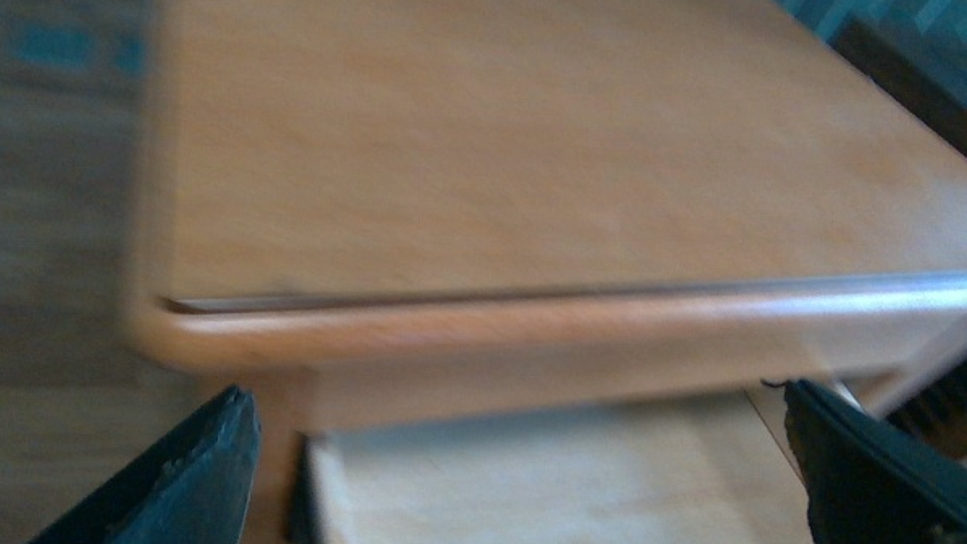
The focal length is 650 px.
### What is the drawer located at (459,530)'s position relative to the fingertips, in the tool frame in cm? No need to be exact. Reply in plain English.
To get to the drawer: 0 cm to the left, 24 cm down and 17 cm forward.

